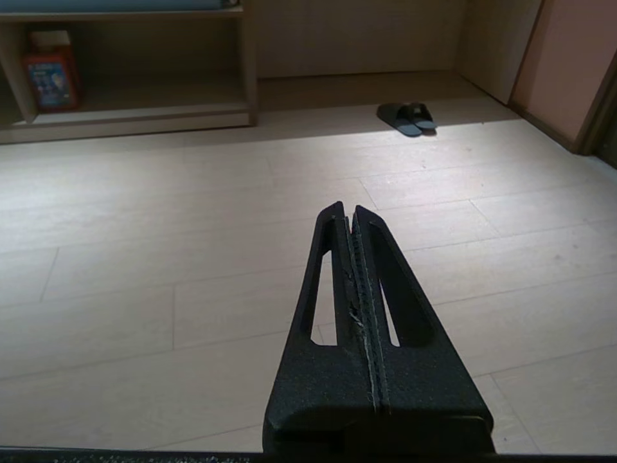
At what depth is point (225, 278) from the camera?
1026mm

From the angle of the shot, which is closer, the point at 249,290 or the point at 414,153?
the point at 249,290

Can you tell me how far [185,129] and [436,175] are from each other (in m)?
0.969

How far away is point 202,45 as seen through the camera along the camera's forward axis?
1.898m

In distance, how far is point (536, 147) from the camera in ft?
5.297

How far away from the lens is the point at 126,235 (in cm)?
114.3

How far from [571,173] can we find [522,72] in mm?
601

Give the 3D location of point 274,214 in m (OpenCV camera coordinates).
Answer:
(-0.099, -0.051, 1.235)

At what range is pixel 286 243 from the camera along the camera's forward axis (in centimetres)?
113.7

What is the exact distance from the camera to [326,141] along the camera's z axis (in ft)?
5.272

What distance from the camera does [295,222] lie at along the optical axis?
1.210 m

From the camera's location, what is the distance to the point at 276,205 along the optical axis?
1271 mm

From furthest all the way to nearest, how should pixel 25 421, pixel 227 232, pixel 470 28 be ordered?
pixel 470 28
pixel 227 232
pixel 25 421

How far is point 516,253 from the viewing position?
1.125 meters

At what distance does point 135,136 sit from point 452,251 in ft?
4.003

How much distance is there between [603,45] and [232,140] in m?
1.368

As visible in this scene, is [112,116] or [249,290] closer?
[249,290]

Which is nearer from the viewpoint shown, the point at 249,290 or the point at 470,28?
the point at 249,290

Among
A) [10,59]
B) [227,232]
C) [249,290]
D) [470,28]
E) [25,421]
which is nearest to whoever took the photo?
[25,421]

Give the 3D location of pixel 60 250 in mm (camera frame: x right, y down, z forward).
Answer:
(-645, 49, 1090)

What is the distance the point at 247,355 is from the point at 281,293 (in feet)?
0.597

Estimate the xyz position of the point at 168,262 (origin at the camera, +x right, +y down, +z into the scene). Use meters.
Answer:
(-0.354, 0.077, 1.066)

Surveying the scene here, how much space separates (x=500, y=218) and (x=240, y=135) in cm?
98.9
